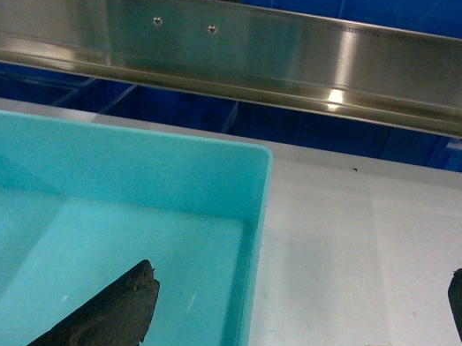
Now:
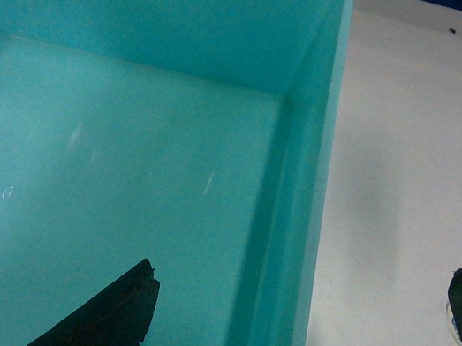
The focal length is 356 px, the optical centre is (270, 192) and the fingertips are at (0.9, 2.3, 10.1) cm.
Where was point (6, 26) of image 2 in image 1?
[66, 191]
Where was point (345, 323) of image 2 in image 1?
out of view
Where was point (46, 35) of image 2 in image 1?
[91, 195]
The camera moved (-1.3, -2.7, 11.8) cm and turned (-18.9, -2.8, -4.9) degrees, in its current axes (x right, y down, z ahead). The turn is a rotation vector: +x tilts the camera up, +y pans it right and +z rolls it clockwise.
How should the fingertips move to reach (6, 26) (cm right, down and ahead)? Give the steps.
In image 1: (66, 191)
Lens distortion: small
Without the rotation = (66, 191) rotated by (18.9, 2.8, 4.9) degrees = (82, 53)
Parallax in x = 82 - 6 = 76 px
Pixels from centre = 82 - 270 = -188 px
Depth = (focal length * move right - pixels from centre * move ahead) / parallax = (356 * (-1.3) - (-188) * 11.8) / 76 = (-462.8 - (-2218.4)) / 76 = 1755.6 / 76 = 23.1 cm
Right of the camera: about -17.2 cm
Down from the camera: about -11.0 cm
Offset = (right, down, depth) - fingertips = (-17.2, -11.0, 23.1) - (0.9, 2.3, 10.1) = (-18.1, -13.3, 13.0) cm
Would the fingertips close on that exact spot? no
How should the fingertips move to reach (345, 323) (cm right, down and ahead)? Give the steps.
In image 1: out of view, so can't triangulate
Depth: about 18.7 cm
Right of the camera = (x - centre x) * depth / focal length = (345 - 270) * 18.7 / 356 = 3.9 cm
Down from the camera = (y - centre y) * depth / focal length = (323 - 192) * 18.7 / 356 = 6.9 cm
Offset = (right, down, depth) - fingertips = (3.9, 6.9, 18.7) - (0.9, 2.3, 10.1) = (3.0, 4.6, 8.6) cm
Would the fingertips close on that exact spot? no
